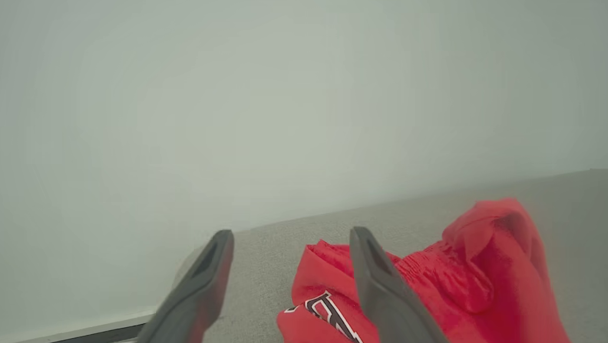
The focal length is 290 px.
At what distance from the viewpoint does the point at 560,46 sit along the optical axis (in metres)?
0.71

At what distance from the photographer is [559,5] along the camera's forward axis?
65.8 centimetres

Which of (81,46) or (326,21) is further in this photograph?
(326,21)

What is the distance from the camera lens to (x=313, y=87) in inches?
22.70

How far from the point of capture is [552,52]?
0.71m

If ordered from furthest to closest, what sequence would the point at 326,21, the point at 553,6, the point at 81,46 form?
the point at 553,6, the point at 326,21, the point at 81,46

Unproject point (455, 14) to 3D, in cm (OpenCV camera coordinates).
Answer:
(28.4, -29.6, 59.7)

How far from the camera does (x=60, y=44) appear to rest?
42.9 centimetres

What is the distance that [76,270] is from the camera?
0.57 metres

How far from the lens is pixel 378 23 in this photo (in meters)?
0.56

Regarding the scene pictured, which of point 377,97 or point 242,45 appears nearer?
point 242,45

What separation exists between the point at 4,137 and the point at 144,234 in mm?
286

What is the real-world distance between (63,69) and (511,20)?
2.739 ft

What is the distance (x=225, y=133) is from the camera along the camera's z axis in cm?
56.1

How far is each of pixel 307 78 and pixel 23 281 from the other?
726 mm

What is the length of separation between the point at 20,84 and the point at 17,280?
0.41 metres

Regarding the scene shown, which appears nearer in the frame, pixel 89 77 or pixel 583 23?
pixel 89 77

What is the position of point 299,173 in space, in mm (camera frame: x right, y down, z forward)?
(-13, 5, 649)

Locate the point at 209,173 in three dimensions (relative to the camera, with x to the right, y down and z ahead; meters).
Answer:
(-0.195, 0.003, 0.583)

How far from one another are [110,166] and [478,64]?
0.77 metres

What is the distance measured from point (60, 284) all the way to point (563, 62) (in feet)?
4.19

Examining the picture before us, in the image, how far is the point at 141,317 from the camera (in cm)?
66.1

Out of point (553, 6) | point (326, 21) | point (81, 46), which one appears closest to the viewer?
point (81, 46)
